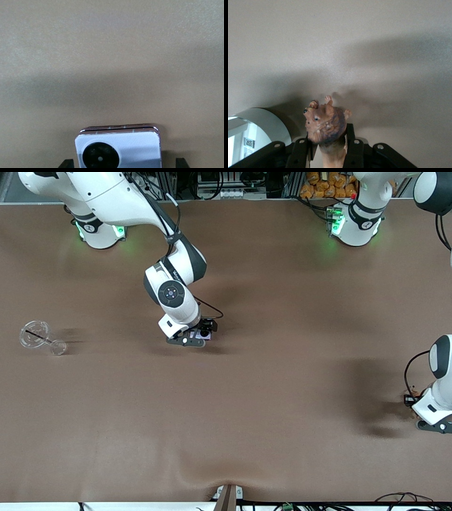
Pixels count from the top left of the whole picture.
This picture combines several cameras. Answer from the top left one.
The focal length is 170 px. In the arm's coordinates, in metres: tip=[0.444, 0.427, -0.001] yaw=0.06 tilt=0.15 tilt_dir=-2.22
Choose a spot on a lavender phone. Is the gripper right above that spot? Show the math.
Lavender phone: at (126, 163)
Where the gripper would land: (125, 162)
Error right in the image ≈ 0.005 m
Error up in the image ≈ 0.010 m
Image right, in the arm's axes = (cos(yaw), sin(yaw)) = (cos(0.06), sin(0.06)) = (0.998, 0.060)
Image up, in the arm's axes = (-sin(yaw), cos(yaw)) = (-0.060, 0.998)
Move = error right · image right + error up · image up = 0.005 · (0.998, 0.060) + 0.010 · (-0.060, 0.998) = (0.004, 0.010) m
Goal = tip + move = (0.444, 0.427) + (0.004, 0.010) = (0.448, 0.437) m
Distance to move = √(0.004² + 0.010²) = 0.011 m
Lined up (within 0.02 m)? 0.011 < 0.02, so yes
